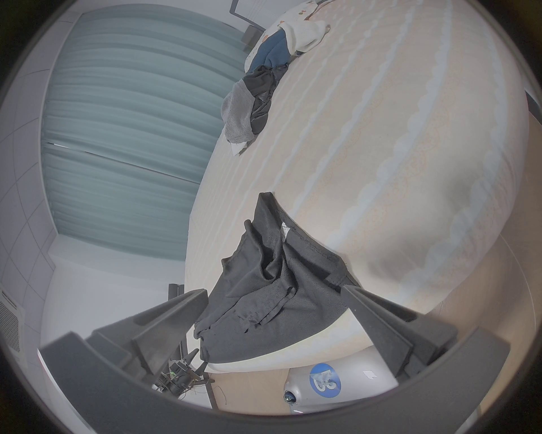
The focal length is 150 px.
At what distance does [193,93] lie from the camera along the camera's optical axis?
103.8 cm

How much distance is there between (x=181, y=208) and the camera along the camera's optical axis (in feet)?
5.826

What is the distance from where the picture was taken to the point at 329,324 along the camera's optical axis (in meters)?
0.117

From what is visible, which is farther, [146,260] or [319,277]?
[146,260]

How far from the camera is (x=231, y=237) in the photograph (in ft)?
1.196

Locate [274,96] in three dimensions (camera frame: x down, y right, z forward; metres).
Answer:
(-0.356, 0.010, 0.358)

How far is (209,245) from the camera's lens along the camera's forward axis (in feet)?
1.748

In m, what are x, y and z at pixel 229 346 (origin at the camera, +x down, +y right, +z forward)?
(0.286, -0.093, 0.252)

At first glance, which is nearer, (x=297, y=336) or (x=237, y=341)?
(x=297, y=336)

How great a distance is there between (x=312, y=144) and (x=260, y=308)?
0.246 metres

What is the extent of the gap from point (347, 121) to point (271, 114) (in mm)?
260

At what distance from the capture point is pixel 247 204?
327mm

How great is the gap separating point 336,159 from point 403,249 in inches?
4.69

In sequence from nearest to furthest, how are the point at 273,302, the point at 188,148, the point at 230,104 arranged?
the point at 273,302 → the point at 230,104 → the point at 188,148

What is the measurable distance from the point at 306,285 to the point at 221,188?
1.669 feet

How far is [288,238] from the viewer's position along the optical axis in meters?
0.195

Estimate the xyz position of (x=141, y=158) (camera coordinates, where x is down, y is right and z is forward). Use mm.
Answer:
(-643, -1411, 1206)

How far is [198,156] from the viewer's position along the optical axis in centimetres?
146.3

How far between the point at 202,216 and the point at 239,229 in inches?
22.29

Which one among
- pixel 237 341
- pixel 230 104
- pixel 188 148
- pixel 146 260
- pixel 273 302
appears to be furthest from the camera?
pixel 146 260

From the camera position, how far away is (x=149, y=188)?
144.5 centimetres

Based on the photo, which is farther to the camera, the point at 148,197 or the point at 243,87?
the point at 148,197

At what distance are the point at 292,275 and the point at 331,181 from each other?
0.118 m
